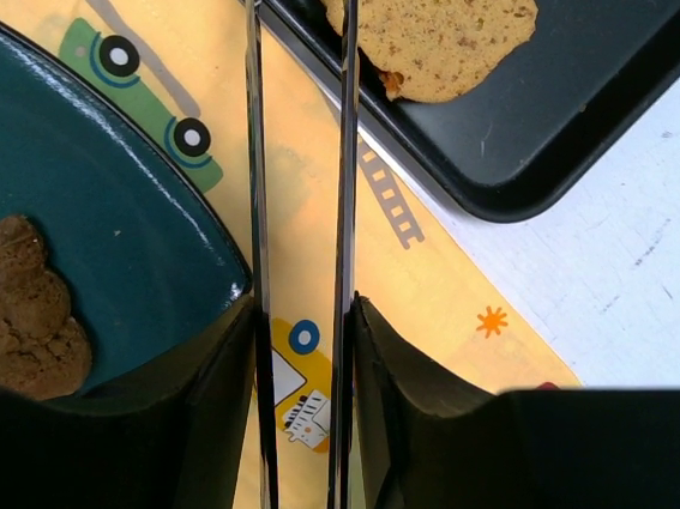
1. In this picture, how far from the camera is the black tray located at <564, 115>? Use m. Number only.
0.25
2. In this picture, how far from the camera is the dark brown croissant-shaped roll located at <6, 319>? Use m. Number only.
0.18
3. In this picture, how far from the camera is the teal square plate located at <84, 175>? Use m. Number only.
0.20
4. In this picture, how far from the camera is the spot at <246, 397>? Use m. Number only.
0.12
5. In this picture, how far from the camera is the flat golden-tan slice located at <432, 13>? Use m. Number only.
0.20
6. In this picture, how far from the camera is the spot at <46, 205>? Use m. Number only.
0.21
